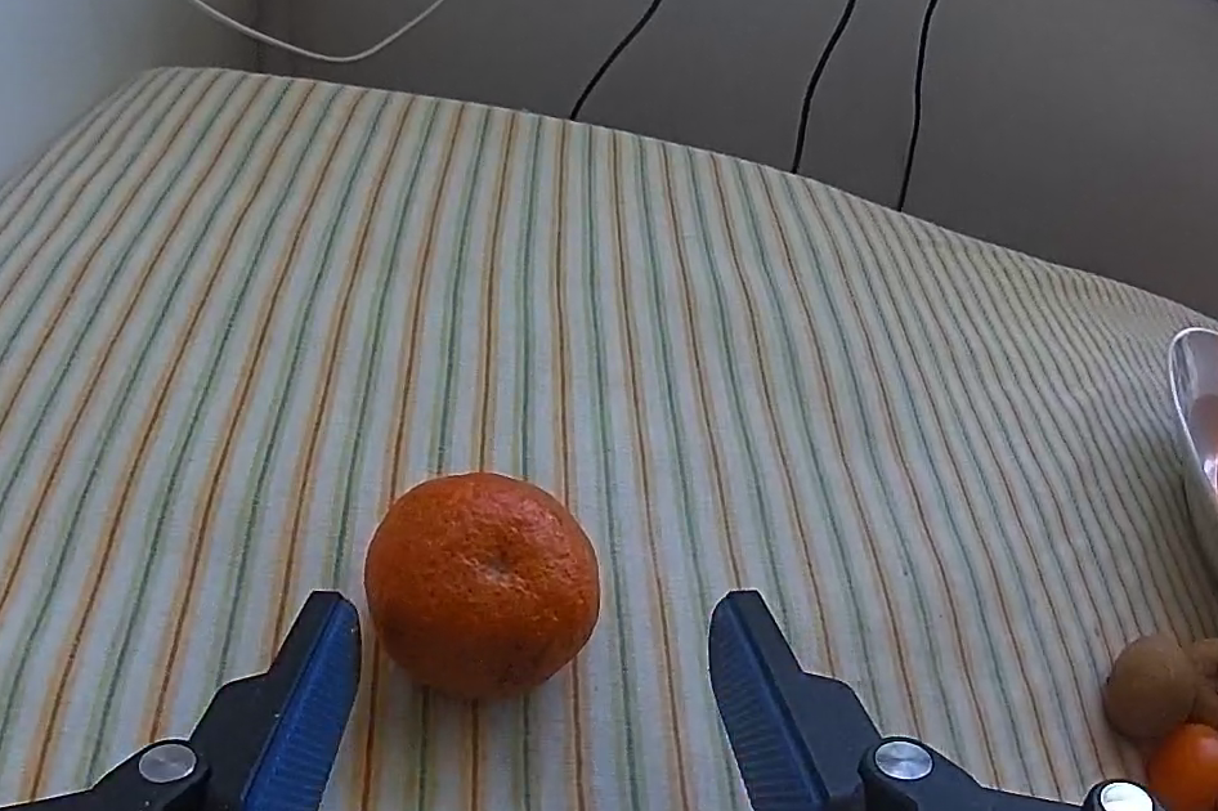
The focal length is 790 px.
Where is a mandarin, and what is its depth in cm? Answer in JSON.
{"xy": [480, 578], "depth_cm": 11.8}
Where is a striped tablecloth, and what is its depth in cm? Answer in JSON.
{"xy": [421, 268], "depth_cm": 20.9}
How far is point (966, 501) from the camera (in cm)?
19.1
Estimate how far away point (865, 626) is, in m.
0.159
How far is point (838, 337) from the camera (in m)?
0.222
